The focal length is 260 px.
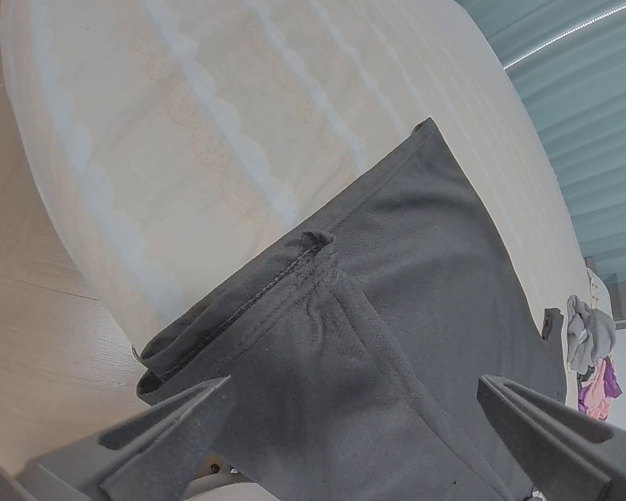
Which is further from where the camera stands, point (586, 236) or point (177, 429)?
point (586, 236)

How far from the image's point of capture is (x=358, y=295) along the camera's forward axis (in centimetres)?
15.1

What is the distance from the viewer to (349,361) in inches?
5.38

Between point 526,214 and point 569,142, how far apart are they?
1.313 m

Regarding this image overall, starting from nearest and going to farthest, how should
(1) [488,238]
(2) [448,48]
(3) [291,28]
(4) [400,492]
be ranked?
(4) [400,492]
(3) [291,28]
(1) [488,238]
(2) [448,48]

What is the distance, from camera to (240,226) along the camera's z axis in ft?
0.442

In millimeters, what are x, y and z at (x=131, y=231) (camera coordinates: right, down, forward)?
(-84, -9, 112)

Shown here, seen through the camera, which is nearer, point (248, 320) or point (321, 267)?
point (248, 320)

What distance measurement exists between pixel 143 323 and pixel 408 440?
0.172m

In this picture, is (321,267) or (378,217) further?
(378,217)

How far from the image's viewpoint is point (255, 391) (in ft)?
0.394

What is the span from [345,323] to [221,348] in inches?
2.58

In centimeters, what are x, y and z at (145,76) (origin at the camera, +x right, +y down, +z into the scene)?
(-9.5, -9.4, 12.0)

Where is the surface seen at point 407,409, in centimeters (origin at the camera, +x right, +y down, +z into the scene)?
(5.8, 10.4, 14.9)

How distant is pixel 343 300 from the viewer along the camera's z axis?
5.76 inches

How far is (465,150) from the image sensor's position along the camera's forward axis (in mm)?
298

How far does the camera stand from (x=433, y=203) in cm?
21.6

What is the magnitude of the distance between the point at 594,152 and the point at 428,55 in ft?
5.013

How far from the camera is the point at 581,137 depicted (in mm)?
942

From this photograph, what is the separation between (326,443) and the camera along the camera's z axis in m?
0.129

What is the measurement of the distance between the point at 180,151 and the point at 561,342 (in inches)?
27.16

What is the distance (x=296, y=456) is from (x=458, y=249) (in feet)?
0.685

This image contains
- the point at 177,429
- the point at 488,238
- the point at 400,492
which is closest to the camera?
the point at 177,429
